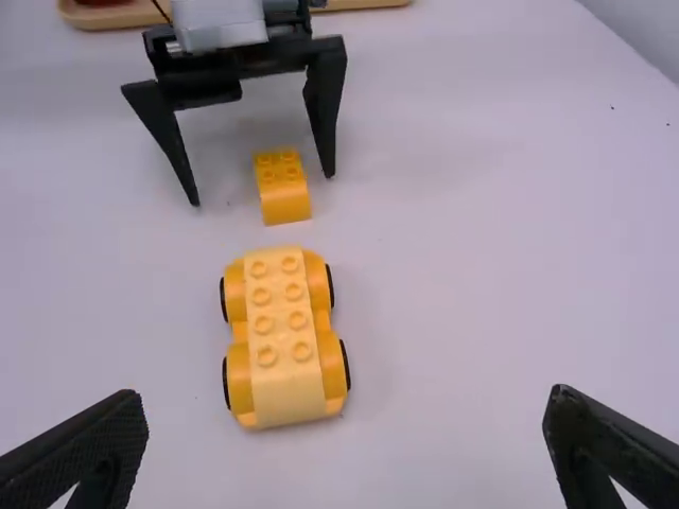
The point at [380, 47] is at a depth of 41.5 cm.
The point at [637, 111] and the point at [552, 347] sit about 27.5 cm from each other.
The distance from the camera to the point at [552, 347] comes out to 24.2 cm.
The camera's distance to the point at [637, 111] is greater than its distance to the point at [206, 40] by 18.3 cm.
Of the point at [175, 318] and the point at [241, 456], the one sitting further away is the point at [175, 318].
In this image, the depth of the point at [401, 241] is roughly 28.0 cm.
